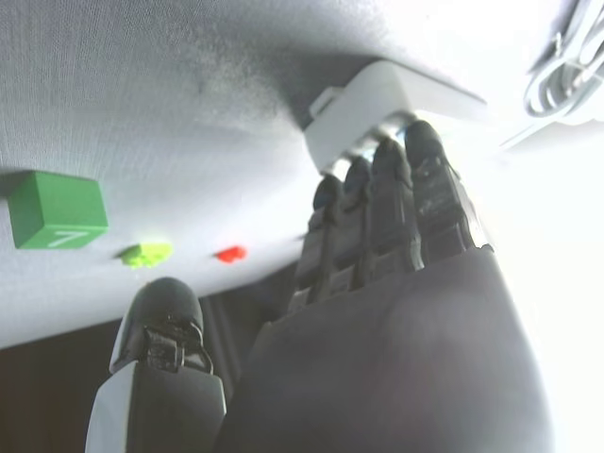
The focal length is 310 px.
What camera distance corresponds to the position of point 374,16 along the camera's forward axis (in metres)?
0.129

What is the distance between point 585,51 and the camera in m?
0.199

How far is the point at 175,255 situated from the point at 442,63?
301 millimetres

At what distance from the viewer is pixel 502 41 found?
18.7cm

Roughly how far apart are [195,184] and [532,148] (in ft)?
1.588

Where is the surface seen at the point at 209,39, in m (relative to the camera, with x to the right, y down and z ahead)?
(-0.039, -0.069, 0.107)

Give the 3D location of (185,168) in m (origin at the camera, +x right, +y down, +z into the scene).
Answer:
(-0.078, -0.039, 0.178)

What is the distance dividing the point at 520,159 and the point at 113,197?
529 millimetres

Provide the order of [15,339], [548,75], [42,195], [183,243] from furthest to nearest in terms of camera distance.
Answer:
[15,339] > [183,243] > [548,75] > [42,195]

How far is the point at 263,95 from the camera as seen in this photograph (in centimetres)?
14.7

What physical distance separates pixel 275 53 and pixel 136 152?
0.081 metres

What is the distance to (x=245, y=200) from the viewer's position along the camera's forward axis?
0.264 metres

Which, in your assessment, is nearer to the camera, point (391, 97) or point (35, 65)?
point (35, 65)

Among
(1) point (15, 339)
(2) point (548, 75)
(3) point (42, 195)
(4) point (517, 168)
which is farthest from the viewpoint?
(4) point (517, 168)

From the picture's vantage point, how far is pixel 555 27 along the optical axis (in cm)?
19.5

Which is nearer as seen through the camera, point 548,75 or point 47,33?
point 47,33

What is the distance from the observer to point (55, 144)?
0.394 feet

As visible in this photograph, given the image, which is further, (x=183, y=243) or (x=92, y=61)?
(x=183, y=243)

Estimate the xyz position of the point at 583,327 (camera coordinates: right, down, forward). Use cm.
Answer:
(42.8, 15.1, 48.7)

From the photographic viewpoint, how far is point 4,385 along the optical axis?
47.5cm

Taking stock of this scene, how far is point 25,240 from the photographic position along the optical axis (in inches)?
4.93

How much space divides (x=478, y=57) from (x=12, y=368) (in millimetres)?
743
